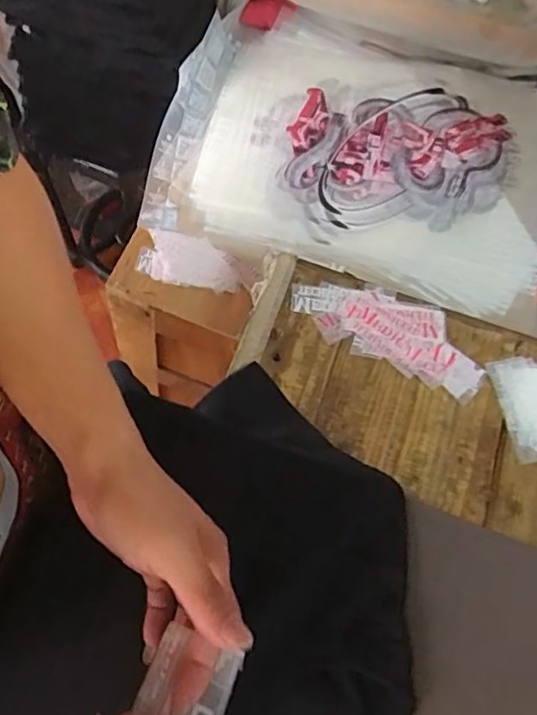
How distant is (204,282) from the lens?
769mm

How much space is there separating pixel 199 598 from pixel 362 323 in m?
0.441

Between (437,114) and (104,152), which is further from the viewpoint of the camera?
(104,152)

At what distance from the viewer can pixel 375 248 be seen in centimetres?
80.2

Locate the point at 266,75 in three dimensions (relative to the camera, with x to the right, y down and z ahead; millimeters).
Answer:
(-7, -463, 941)

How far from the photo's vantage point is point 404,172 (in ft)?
2.809

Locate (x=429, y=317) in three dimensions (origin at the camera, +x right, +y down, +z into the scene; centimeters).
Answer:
(17.9, -4.7, 68.5)

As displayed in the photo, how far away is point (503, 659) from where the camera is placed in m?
0.444

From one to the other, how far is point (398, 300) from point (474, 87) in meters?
0.475

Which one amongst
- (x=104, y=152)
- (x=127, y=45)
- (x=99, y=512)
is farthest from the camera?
(x=104, y=152)

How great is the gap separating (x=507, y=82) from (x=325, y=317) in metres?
0.577

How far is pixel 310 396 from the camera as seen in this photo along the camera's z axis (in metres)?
0.636

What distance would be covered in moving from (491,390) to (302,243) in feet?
1.007

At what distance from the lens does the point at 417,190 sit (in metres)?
0.842

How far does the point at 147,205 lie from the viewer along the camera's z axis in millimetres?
803

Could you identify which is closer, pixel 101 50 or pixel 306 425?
pixel 306 425

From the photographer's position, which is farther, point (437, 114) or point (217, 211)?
point (437, 114)

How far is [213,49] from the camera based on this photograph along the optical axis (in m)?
0.871

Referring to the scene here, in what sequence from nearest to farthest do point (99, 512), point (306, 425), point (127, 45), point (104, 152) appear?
point (99, 512)
point (306, 425)
point (127, 45)
point (104, 152)

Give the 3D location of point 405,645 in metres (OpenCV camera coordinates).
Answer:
(0.089, 0.192, 0.409)

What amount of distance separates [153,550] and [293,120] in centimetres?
74.7

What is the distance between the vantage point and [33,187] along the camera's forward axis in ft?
1.112

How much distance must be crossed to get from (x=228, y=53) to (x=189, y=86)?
0.135m
